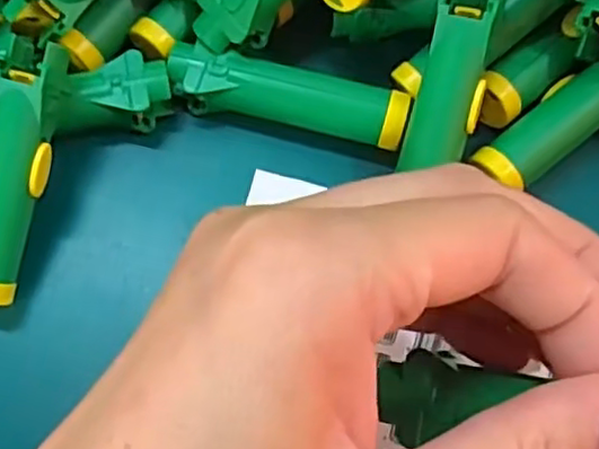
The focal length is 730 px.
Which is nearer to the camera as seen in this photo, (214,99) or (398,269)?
(398,269)

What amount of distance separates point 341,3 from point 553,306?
0.434 feet

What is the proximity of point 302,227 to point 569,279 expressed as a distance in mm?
53

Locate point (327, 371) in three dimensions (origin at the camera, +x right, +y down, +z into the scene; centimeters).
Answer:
(0.4, 2.2, 11.2)

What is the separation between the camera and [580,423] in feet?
0.422

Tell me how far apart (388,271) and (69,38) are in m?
0.169

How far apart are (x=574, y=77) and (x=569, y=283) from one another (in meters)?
0.132

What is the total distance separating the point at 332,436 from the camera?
11.8 cm

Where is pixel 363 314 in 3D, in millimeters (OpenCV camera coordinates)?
(10, 14, 114)

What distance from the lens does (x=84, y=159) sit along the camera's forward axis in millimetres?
257

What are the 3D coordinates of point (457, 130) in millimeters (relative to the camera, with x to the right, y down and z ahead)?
(48, -29, 229)

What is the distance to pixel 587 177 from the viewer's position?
0.262 meters

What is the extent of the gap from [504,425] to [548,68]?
15.5cm

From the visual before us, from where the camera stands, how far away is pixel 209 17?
9.45 inches

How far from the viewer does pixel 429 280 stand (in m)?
0.120

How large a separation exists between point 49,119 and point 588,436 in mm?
174

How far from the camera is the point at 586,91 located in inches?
9.52

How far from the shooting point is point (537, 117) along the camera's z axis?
243 millimetres

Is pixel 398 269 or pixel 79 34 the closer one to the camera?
pixel 398 269

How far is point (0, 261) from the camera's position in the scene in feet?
0.722
